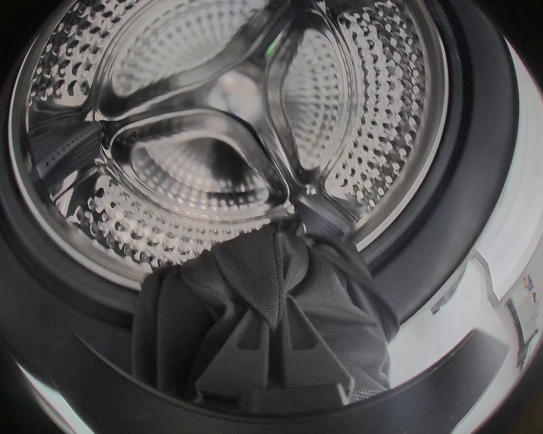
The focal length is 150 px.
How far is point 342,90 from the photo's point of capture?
0.624 ft

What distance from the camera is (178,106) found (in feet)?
0.549

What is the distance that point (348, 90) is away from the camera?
0.186m

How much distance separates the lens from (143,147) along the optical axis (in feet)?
0.618

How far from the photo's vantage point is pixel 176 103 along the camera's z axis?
16.4 centimetres

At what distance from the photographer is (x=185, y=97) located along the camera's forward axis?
16.1 cm

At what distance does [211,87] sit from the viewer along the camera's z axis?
0.161 meters
